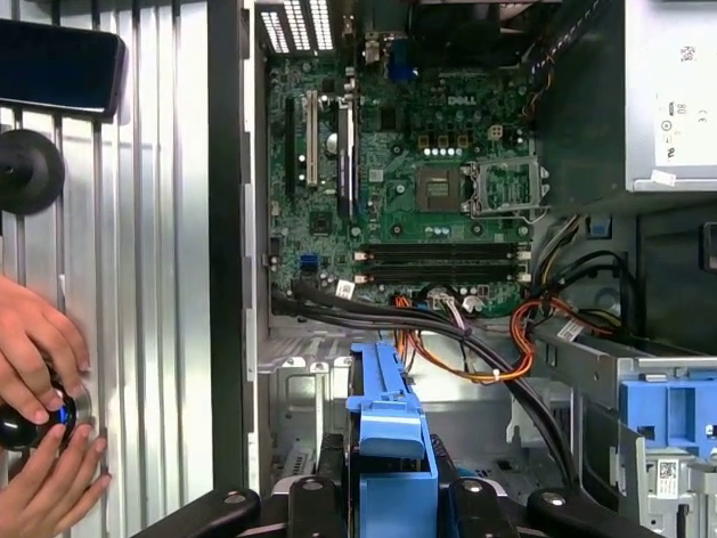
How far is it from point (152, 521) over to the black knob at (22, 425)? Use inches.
6.1

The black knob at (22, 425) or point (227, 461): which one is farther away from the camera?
black knob at (22, 425)

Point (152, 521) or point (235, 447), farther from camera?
point (152, 521)

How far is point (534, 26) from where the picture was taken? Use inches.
12.4

